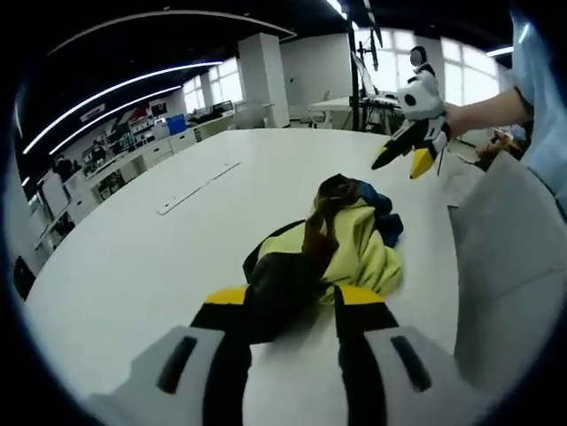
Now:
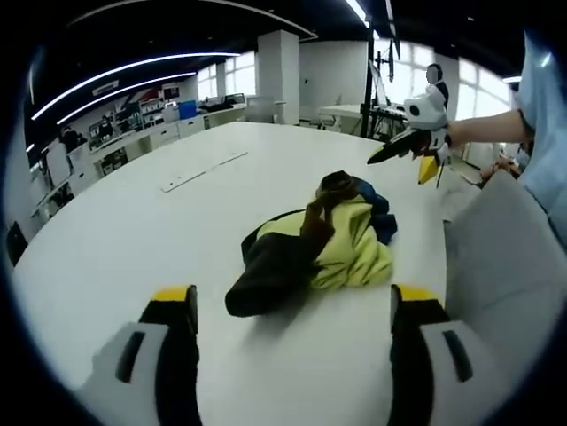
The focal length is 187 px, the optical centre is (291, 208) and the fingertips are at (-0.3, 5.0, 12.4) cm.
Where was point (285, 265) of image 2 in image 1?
[289, 287]
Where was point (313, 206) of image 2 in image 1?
[311, 221]
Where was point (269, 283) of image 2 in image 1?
[274, 308]
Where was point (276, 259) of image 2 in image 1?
[280, 282]
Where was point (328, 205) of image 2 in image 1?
[329, 215]
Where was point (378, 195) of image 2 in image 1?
[380, 195]
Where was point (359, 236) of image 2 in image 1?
[364, 244]
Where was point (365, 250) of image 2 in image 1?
[372, 258]
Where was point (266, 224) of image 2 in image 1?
[266, 240]
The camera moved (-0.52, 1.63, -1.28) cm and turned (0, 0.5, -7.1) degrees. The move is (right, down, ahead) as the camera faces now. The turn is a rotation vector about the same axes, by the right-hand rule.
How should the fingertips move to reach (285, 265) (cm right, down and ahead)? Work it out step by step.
In image 1: (289, 287)
Lens distortion: too large to triangulate
Depth ≈ 16.3 cm
Right of the camera ≈ -0.5 cm
Down from the camera ≈ 5.2 cm
Offset = (right, down, depth) - fingertips = (-0.5, 5.2, 16.3) - (-0.3, 5.0, 12.4) = (-0.2, 0.2, 3.9) cm
Is that point where the fingertips would close? no
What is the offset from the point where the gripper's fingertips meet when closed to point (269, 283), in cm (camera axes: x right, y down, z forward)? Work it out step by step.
In image 1: (274, 308)
Lens distortion: too large to triangulate
Depth ≈ 14.6 cm
Right of the camera ≈ -1.8 cm
Down from the camera ≈ 6.3 cm
Offset = (right, down, depth) - fingertips = (-1.8, 6.3, 14.6) - (-0.3, 5.0, 12.4) = (-1.5, 1.3, 2.2) cm
Is that point where the fingertips would close? no
